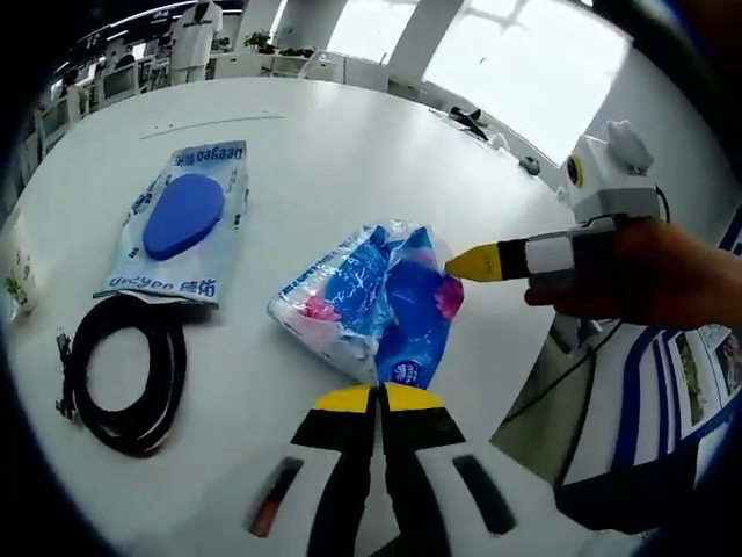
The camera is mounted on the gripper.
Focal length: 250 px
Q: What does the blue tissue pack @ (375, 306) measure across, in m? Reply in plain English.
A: Width-wise, the blue tissue pack @ (375, 306) comes in at 0.098 m.
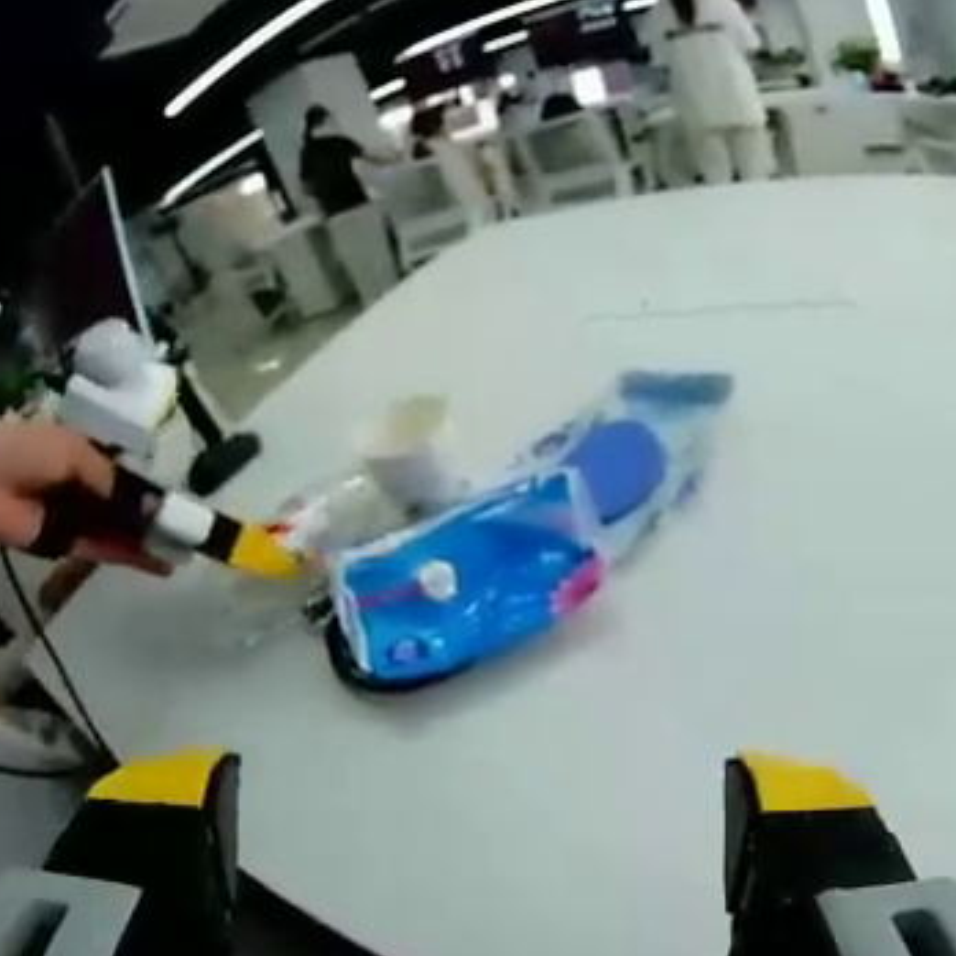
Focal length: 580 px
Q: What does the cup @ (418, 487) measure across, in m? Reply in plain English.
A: Width-wise, the cup @ (418, 487) comes in at 0.053 m.
